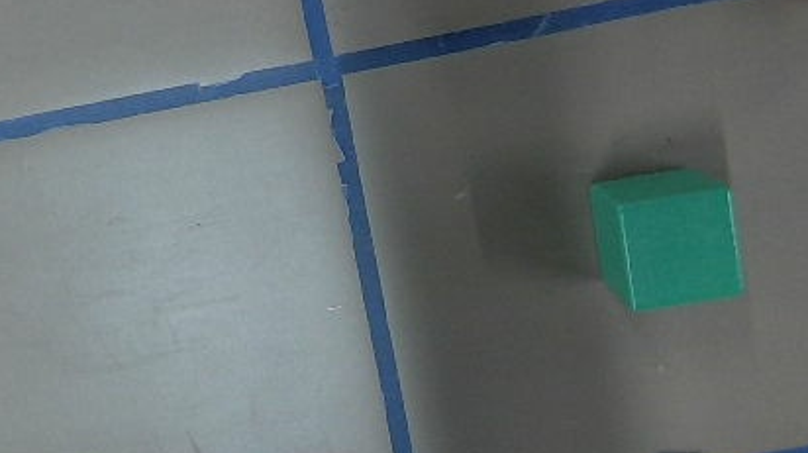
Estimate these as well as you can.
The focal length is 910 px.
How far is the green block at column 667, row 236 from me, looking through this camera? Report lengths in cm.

Approximately 39.2 cm

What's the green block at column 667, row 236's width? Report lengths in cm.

Approximately 6.0 cm

